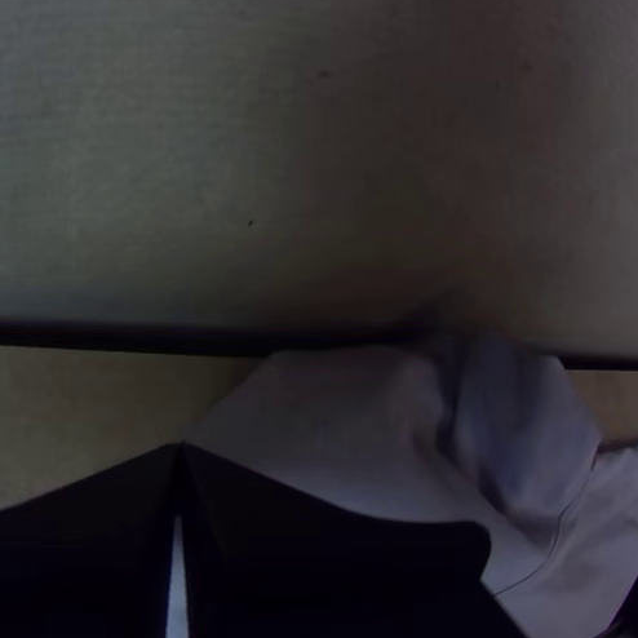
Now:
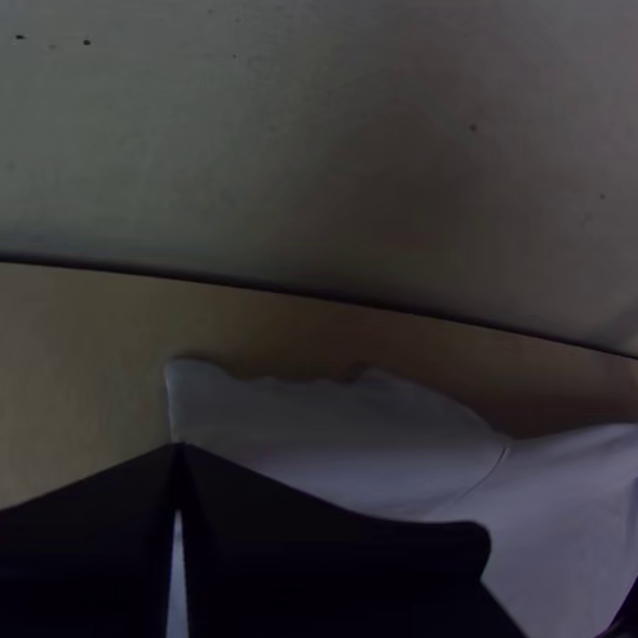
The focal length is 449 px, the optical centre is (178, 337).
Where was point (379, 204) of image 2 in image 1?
[495, 205]
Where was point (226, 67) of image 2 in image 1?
out of view
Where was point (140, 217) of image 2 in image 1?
[80, 245]
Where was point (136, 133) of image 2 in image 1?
[30, 91]
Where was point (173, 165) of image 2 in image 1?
[119, 147]
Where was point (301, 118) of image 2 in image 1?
[379, 32]
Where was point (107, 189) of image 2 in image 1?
[10, 203]
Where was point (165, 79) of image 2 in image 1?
out of view
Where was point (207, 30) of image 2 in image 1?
out of view
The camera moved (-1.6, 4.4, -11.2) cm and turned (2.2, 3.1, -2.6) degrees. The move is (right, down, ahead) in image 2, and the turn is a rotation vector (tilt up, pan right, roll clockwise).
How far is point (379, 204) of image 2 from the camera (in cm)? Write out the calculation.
In image 1: (495, 205)
Lens distortion: too large to triangulate
Estimated depth ≈ 23.7 cm
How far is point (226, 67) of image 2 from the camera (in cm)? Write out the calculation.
In image 1: out of view, so can't triangulate
Estimated depth ≈ 16.9 cm
